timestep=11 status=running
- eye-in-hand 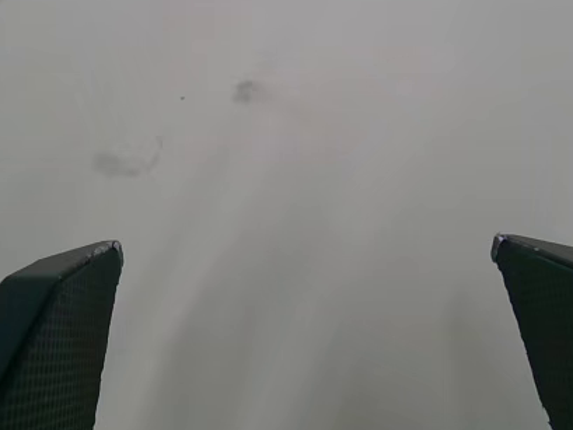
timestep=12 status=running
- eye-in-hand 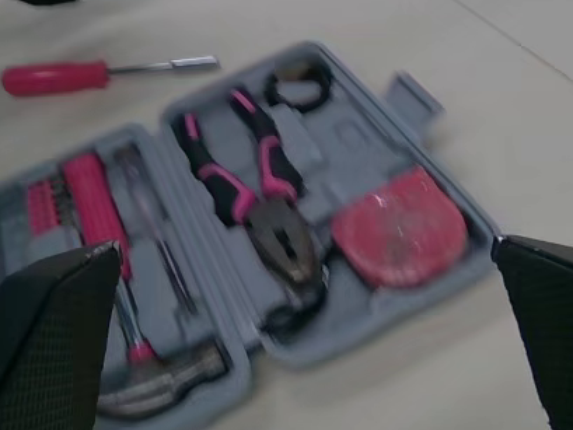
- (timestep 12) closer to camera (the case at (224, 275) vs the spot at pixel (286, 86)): The case at (224, 275).
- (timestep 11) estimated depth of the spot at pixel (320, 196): 161 millimeters.
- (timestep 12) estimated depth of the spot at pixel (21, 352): 61 millimeters.
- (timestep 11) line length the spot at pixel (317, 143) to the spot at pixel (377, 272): 45 millimeters.
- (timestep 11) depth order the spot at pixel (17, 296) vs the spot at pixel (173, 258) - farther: The spot at pixel (173, 258).
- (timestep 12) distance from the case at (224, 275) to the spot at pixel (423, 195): 103 millimeters.
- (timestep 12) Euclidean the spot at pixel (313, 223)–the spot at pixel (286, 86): 113 millimeters.
